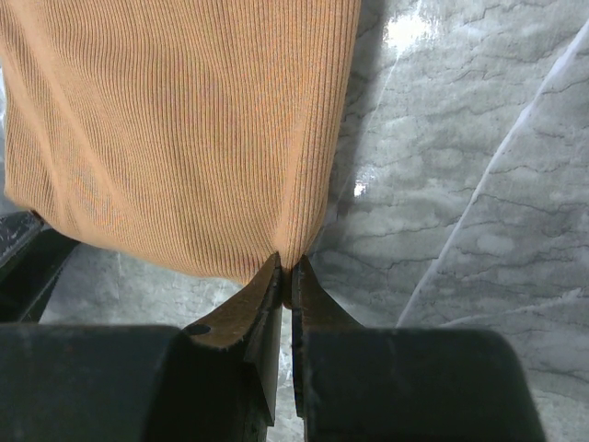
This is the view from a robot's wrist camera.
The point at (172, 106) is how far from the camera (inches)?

about 5.7 in

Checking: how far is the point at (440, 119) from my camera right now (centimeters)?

about 10.9 cm

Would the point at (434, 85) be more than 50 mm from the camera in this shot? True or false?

true

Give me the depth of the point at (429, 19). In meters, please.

about 0.102 m

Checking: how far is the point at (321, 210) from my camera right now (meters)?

about 0.131 m

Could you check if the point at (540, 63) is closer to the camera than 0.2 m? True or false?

true

